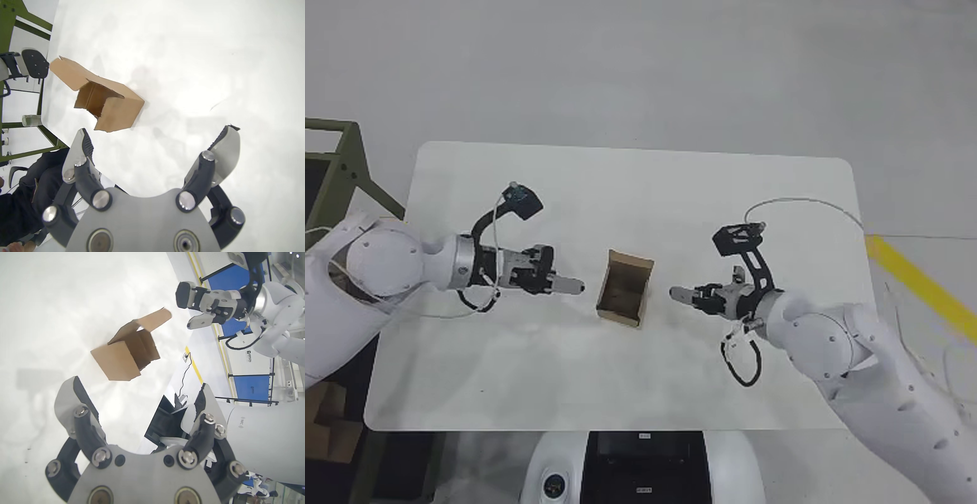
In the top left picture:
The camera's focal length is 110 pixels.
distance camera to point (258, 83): 18.4 cm
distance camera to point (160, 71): 26.0 cm
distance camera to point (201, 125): 23.2 cm
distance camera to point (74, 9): 36.3 cm
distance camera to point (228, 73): 20.2 cm
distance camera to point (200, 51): 21.8 cm
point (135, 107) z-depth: 25.8 cm
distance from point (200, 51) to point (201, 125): 14.5 cm
